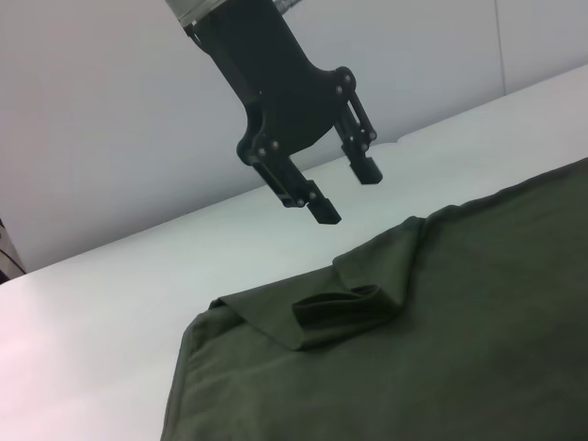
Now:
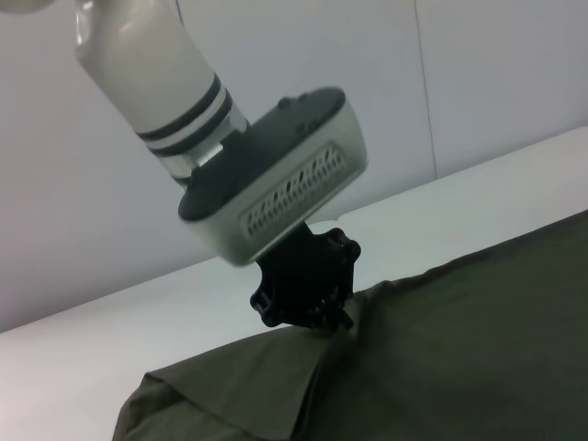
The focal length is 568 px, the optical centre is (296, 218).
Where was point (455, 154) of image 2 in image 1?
[526, 67]
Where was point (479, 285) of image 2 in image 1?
[557, 205]
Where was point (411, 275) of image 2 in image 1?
[480, 196]
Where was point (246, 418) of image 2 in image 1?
[309, 342]
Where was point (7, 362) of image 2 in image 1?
[71, 287]
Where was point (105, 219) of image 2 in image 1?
[158, 146]
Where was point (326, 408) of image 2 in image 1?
[393, 333]
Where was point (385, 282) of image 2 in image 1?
[450, 207]
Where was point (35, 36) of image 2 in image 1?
out of view
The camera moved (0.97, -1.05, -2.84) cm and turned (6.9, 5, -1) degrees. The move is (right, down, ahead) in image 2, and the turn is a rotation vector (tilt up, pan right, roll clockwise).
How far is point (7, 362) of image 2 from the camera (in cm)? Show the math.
Same point in image 1: (71, 287)
Lens distortion: small
Without the rotation = (71, 287) rotated by (-6.9, -5, 1) degrees = (4, 357)
Disparity in y = 357 - 362 = -5 px, too small to triangulate
Estimated depth ≈ 66.5 cm
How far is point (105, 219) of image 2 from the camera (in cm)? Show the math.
Same point in image 1: (158, 146)
Lens distortion: small
Without the rotation = (158, 146) rotated by (-6.9, -5, 1) degrees = (106, 211)
Disparity in y = 211 - 219 = -8 px, too small to triangulate
Estimated depth ≈ 81.5 cm
